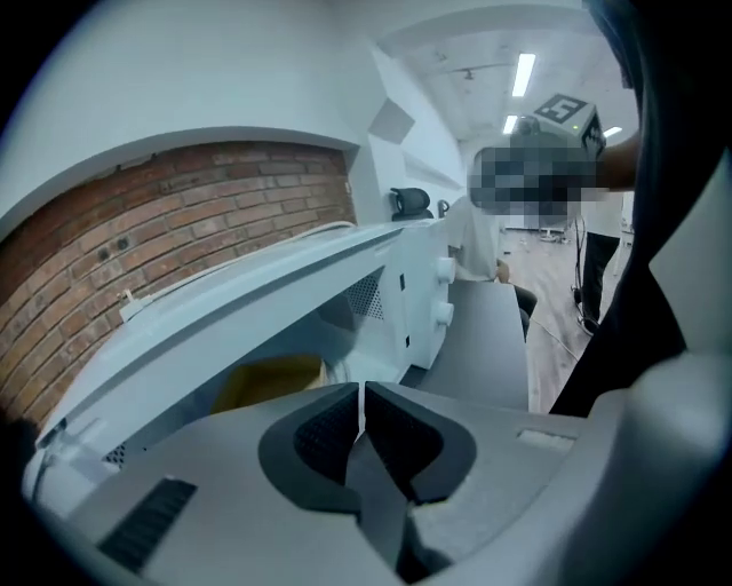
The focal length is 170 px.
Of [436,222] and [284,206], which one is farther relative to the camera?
[284,206]

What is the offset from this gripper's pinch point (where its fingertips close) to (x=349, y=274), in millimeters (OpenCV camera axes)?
(-23, -72, 46)

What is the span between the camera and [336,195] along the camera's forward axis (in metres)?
0.883

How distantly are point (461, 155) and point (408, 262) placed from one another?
185.87 inches

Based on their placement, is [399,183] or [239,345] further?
[399,183]

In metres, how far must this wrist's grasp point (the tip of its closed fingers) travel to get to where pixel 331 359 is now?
0.231

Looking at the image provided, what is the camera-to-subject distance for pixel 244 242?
21.60 inches

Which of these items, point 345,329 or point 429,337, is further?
point 345,329

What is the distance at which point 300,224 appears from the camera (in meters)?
0.734

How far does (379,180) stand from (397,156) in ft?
1.140

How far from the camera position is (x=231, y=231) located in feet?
1.654

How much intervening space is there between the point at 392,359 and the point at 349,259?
18.2 cm

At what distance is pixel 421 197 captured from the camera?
3.329ft

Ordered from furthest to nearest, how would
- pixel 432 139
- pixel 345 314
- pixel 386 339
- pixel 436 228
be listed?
pixel 432 139, pixel 345 314, pixel 386 339, pixel 436 228

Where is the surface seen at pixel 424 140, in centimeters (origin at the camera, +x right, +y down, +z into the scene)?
(72.8, -189.2, 164.4)

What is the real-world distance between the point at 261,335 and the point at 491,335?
0.415m

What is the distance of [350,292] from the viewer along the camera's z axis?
25.0 centimetres

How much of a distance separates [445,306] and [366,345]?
0.469 ft

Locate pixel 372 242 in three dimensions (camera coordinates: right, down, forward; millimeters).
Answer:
(7, -53, 171)

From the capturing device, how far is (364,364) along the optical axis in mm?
292

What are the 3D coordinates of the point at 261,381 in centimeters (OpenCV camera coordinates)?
(-17.8, 15.0, 25.2)

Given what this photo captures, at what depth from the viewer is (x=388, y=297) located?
8.37 inches

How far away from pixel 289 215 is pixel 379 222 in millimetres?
503

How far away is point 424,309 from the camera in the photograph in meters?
0.235

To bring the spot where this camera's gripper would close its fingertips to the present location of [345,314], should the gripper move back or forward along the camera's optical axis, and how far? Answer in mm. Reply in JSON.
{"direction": "forward", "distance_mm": 170}

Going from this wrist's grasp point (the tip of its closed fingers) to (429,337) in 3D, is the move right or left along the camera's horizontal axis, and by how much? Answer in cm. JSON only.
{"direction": "right", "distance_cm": 9.1}

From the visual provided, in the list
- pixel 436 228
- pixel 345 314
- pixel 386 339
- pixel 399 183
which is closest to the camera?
pixel 436 228
